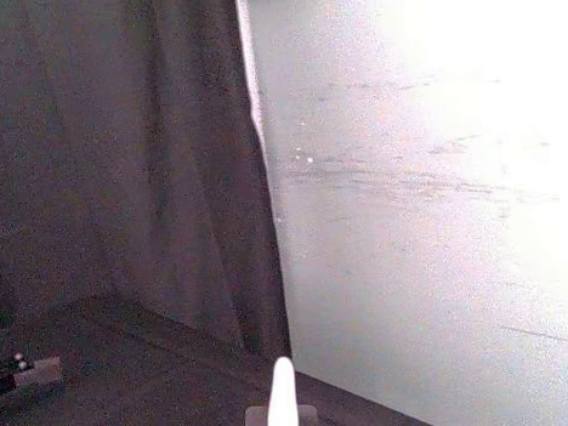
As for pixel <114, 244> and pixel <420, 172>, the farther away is pixel <114, 244>.
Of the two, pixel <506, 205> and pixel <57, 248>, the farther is pixel <57, 248>.
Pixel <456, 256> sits 0.701 m from the camera.
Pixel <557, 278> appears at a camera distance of 0.623 m.
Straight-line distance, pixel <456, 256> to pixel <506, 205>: 0.103 m.
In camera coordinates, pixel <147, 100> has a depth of 0.793 m.
